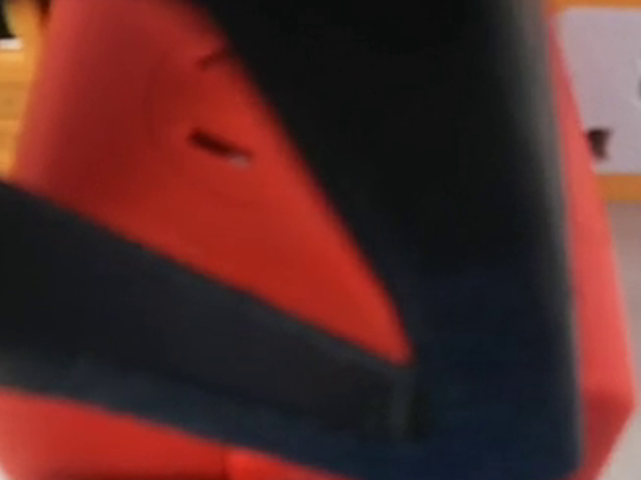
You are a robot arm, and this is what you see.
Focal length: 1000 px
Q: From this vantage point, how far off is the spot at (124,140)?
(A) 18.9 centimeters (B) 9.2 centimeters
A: (B) 9.2 centimeters
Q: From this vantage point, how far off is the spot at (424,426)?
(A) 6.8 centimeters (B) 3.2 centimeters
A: (A) 6.8 centimeters
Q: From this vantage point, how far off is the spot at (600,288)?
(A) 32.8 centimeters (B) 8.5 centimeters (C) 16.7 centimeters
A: (B) 8.5 centimeters
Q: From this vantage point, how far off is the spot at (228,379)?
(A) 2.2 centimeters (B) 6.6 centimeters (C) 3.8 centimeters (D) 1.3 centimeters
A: (B) 6.6 centimeters
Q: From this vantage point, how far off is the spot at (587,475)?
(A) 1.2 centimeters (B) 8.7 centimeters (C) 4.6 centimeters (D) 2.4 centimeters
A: (B) 8.7 centimeters
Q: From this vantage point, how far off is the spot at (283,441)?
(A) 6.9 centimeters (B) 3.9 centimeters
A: (A) 6.9 centimeters
